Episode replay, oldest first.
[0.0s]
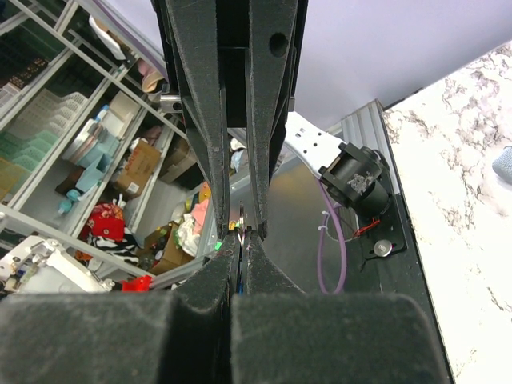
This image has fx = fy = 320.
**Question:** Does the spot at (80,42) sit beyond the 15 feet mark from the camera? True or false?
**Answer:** False.

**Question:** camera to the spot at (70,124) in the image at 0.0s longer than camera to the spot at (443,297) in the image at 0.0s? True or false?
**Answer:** True.

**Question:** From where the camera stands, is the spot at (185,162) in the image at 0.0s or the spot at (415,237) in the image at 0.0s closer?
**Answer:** The spot at (415,237) in the image at 0.0s is in front.

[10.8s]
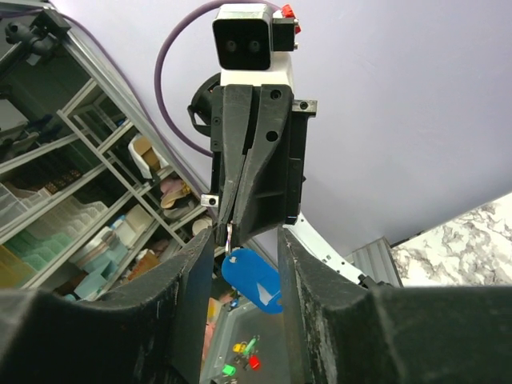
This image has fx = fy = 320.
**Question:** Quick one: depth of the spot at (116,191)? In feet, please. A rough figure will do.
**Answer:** Depth: 9 feet.

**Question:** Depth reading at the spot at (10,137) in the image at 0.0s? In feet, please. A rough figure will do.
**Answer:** The depth is 6 feet.

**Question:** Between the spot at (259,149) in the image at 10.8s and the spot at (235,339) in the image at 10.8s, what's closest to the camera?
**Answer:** The spot at (259,149) in the image at 10.8s is nearer the lens.

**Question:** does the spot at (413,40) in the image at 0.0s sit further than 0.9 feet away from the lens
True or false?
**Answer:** True.

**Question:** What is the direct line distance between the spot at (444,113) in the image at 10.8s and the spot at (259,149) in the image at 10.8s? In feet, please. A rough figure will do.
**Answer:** Roughly 2 feet in a straight line.

